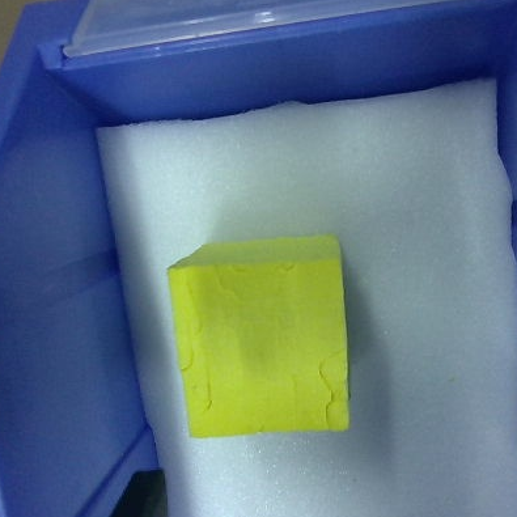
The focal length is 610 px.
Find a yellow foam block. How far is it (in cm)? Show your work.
Pixel: (258, 304)
Endpoints: (177, 343), (344, 332)
Size in pixels = sqrt((344 - 177)^2 + (343 - 332)^2) = 167 px
Actual size: about 5.7 cm
Depth = focal length * actual size / size in pixels = 610 * 5.7 / 167 = 20.8 cm
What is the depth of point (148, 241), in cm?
26.6
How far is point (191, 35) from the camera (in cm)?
21.6
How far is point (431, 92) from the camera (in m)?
0.249
